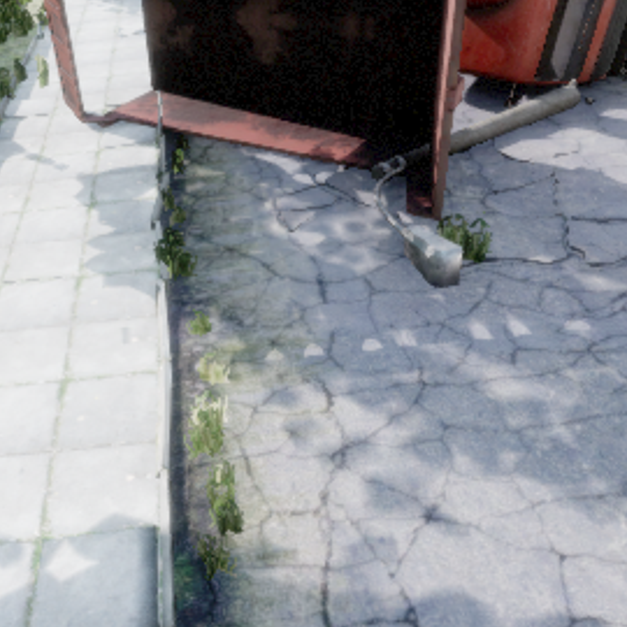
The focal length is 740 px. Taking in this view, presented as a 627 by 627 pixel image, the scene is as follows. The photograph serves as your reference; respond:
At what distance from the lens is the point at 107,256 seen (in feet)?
30.4

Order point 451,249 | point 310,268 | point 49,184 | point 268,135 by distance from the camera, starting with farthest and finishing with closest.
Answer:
point 268,135
point 49,184
point 310,268
point 451,249

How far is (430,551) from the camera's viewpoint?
578 centimetres

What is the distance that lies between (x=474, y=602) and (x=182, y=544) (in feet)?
7.04

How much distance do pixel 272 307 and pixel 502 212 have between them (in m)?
3.50

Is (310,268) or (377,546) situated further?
(310,268)

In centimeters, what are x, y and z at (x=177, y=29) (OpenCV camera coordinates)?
(-247, -505, 1307)

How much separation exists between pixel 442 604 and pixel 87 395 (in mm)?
3747

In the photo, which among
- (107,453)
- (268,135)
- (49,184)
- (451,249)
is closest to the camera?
(107,453)

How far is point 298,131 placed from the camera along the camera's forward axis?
1215 centimetres

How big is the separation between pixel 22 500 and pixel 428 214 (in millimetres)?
6126

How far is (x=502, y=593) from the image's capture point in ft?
18.1

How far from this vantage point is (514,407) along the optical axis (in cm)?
710

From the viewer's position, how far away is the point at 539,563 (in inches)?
226

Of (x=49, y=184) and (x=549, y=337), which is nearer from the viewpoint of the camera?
(x=549, y=337)

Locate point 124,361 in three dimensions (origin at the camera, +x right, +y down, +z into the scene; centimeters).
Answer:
(-200, 50, 755)

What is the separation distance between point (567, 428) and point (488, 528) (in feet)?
4.57

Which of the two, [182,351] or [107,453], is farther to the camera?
[182,351]

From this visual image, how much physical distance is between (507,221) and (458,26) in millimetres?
2543

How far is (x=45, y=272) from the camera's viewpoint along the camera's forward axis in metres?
8.93

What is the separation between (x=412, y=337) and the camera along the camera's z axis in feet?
26.0

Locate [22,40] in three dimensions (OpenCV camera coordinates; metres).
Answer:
(-7.42, -6.95, 17.97)

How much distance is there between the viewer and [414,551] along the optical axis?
5771 millimetres
